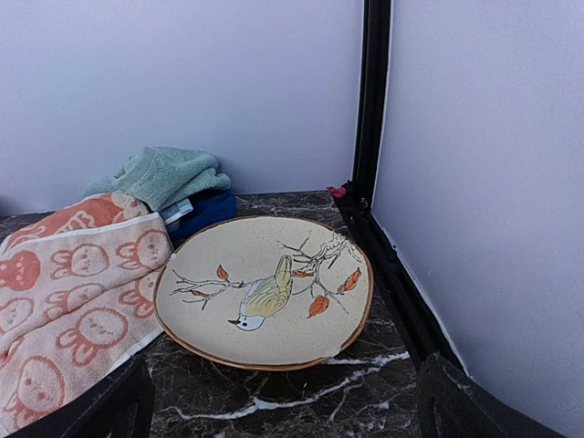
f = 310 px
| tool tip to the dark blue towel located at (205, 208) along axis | 27.5 cm |
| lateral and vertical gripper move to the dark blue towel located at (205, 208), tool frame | Left by 9.5 cm, down by 5.9 cm |
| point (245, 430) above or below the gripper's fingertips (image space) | Below |
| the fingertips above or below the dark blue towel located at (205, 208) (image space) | Below |
